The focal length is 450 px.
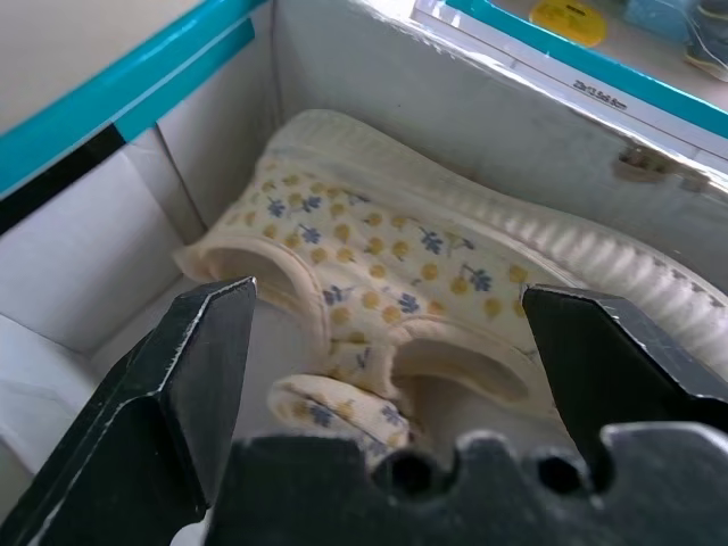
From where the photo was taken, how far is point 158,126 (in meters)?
0.18

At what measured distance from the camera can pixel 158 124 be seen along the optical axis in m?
0.18

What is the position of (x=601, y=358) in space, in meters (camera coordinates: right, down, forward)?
(0.041, 0.014, 0.074)

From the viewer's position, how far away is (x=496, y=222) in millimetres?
166

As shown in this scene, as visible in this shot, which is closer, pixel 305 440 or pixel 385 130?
pixel 305 440

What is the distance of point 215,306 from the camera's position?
0.259ft

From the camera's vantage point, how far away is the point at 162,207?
202 millimetres

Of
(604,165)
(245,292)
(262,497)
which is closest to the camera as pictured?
(262,497)

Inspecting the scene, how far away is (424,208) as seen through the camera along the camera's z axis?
17.5 cm

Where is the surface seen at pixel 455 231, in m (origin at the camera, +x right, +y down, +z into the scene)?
(0.037, -0.015, 0.169)

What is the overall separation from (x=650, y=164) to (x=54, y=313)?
0.759ft

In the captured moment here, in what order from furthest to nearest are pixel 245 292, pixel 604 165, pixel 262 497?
1. pixel 604 165
2. pixel 245 292
3. pixel 262 497

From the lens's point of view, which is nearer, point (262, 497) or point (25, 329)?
point (262, 497)

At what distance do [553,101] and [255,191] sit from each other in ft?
0.40

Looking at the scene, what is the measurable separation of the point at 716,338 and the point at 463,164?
0.350ft

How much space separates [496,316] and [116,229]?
15.7 centimetres

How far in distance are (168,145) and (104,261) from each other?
0.06m

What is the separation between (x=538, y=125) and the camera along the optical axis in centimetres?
16.0

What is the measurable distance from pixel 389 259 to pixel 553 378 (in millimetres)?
91

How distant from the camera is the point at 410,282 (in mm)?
168

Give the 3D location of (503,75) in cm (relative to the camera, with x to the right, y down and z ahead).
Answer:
(5.2, -6.9, 15.8)

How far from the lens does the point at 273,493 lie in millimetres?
49

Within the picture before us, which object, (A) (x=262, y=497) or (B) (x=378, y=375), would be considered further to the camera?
(B) (x=378, y=375)
